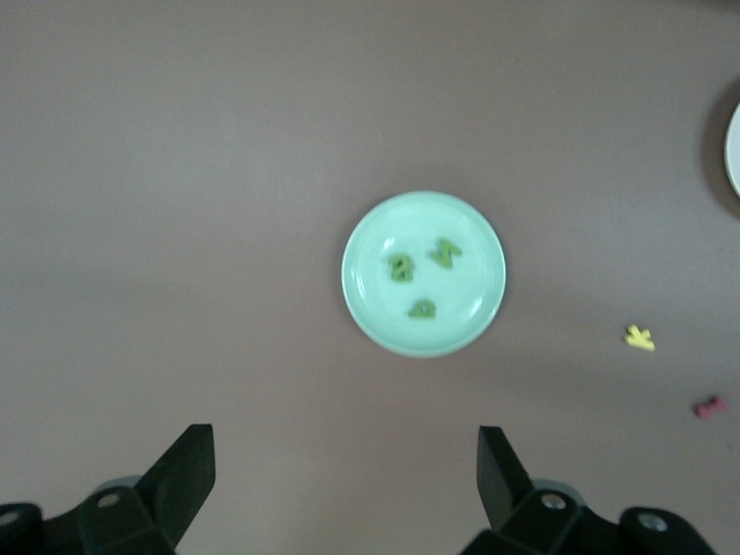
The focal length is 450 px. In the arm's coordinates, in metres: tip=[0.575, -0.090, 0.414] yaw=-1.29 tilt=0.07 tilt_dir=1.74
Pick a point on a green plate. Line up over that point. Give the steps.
Green plate: at (367, 306)
Spot straight below the gripper: (388, 304)
Error right in the picture: about -0.027 m
Error up in the picture: about -0.002 m
Picture right, in the arm's axes = (cos(yaw), sin(yaw)) = (cos(-1.29), sin(-1.29)) = (0.277, -0.961)
Picture up, in the arm's axes = (-sin(yaw), cos(yaw)) = (0.961, 0.277)
Move = error right * picture right + error up * picture up = -0.027 * (0.277, -0.961) + (-0.002) * (0.961, 0.277) = (-0.009, 0.025) m
Target = tip + move = (0.575, -0.090) + (-0.009, 0.025) = (0.566, -0.065) m
Distance to move = sqrt((-0.009)^2 + 0.025^2) = 0.027 m
Already lined up (within 0.02 m)? 0.027 >= 0.02, so no
